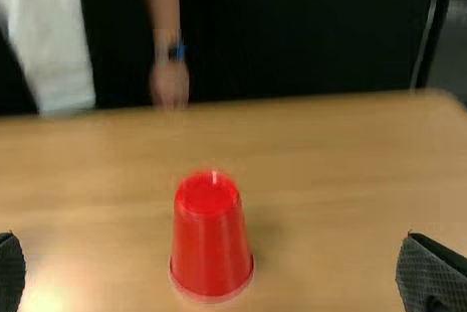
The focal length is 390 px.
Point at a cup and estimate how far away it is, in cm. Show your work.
Location: (211, 260)
Opposite edges: (211, 171), (211, 302)
Apparent size = 302 − 171 = 131 px
Actual size ≈ 13.7 cm
Distance from the camera = focal length × actual size / apparent size = 390 × 13.7 / 131 = 40.8 cm
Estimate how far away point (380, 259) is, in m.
0.434
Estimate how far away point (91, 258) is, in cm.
45.4
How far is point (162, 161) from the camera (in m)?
0.590
